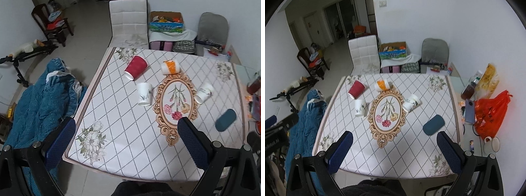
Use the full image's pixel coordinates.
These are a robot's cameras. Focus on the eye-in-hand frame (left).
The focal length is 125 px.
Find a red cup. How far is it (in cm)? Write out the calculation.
Position in the image: (136, 67)
Endpoints: (126, 77), (143, 59)
Span in the image = sqrt((143 - 126)**2 + (77 - 59)**2) = 25 px
Real span ~ 13.1 cm
Depth = focal length * real span / span in the image = 125 * 13.1 / 25 = 65.5 cm
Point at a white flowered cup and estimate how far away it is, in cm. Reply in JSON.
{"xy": [144, 94], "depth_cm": 51.6}
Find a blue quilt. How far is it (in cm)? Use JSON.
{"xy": [43, 101], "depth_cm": 86.4}
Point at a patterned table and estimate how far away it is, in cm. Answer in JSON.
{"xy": [125, 126], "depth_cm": 50.4}
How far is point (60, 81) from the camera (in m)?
0.932
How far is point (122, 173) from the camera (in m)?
0.386
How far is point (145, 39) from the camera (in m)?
1.269
